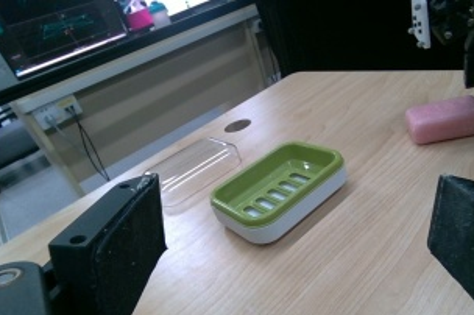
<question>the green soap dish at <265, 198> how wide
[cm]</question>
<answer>13.3</answer>
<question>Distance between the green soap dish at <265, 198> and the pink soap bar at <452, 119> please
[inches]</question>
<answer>8.6</answer>
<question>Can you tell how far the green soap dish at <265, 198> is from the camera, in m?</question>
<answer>0.368</answer>
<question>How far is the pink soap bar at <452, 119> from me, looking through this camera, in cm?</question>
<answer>36.1</answer>
